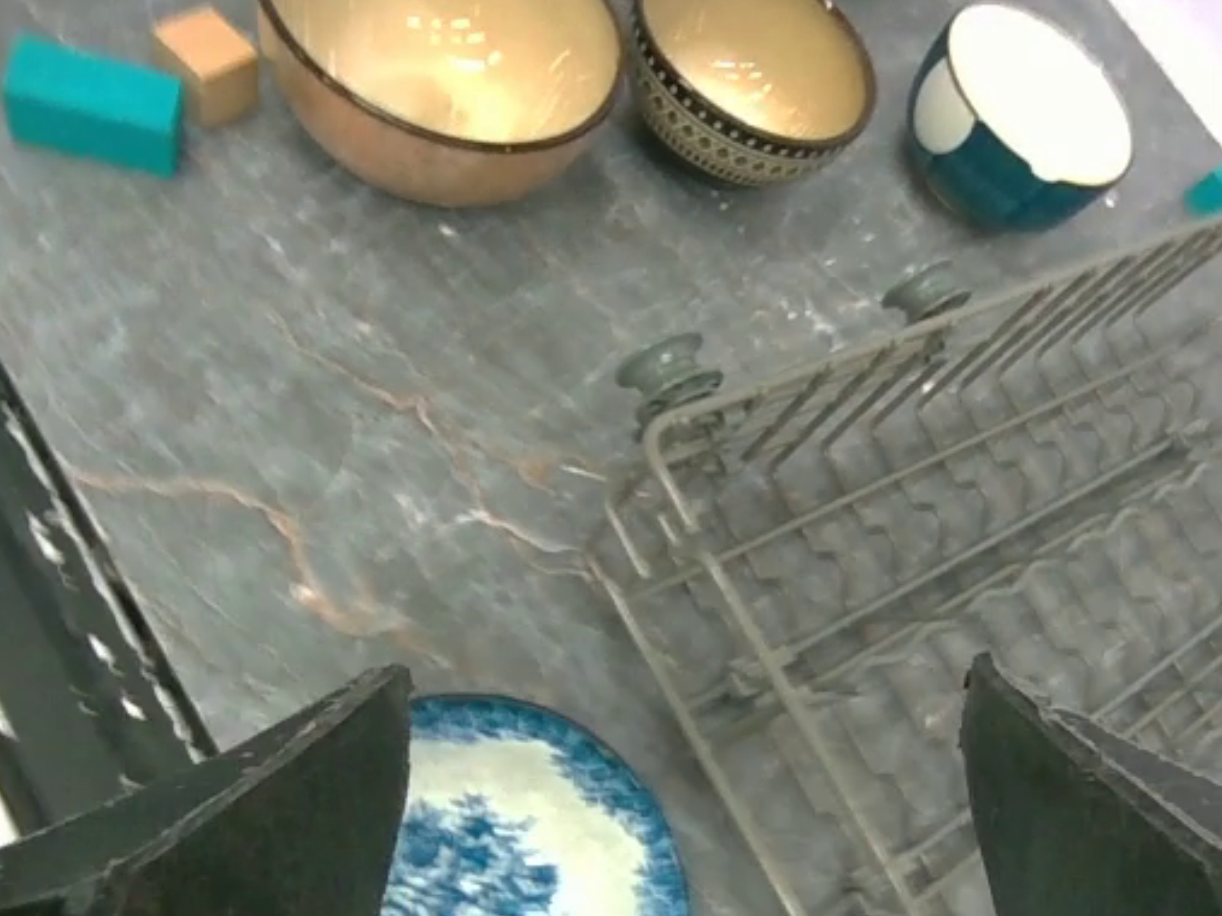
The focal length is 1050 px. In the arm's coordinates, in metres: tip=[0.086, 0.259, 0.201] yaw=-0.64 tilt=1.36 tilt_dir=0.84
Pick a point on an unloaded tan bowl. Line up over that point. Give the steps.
Unloaded tan bowl: at (449, 83)
Where the gripper would land: (450, 883)
Error right in the picture ~ -0.035 m
Error up in the picture ~ 0.302 m
Picture right, in the arm's axes = (cos(yaw), sin(yaw)) = (cos(-0.64), sin(-0.64)) = (0.802, -0.597)
Picture up, in the arm's axes = (-sin(yaw), cos(yaw)) = (0.597, 0.802)
Move = error right * picture right + error up * picture up = -0.035 * (0.802, -0.597) + 0.302 * (0.597, 0.802) = (0.152, 0.263) m
New position = tip + move = (0.086, 0.259) + (0.152, 0.263) = (0.238, 0.522) m
Length of the move = sqrt(0.152**2 + 0.263**2) = 0.304 m
Lined up before the move (within 0.02 m)? 0.304 >= 0.02, so no
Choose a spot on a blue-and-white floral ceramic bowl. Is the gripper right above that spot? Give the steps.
Blue-and-white floral ceramic bowl: at (1018, 109)
Where the gripper would land: (450, 883)
Error right in the picture ~ 0.218 m
Error up in the picture ~ 0.358 m
Picture right, in the arm's axes = (cos(yaw), sin(yaw)) = (cos(-0.64), sin(-0.64)) = (0.802, -0.597)
Picture up, in the arm's axes = (-sin(yaw), cos(yaw)) = (0.597, 0.802)
Move = error right * picture right + error up * picture up = 0.218 * (0.802, -0.597) + 0.358 * (0.597, 0.802) = (0.389, 0.157) m
New position = tip + move = (0.086, 0.259) + (0.389, 0.157) = (0.475, 0.416) m
Length of the move = sqrt(0.389**2 + 0.157**2) = 0.419 m
Lined up (within 0.02 m)? 0.419 >= 0.02, so no
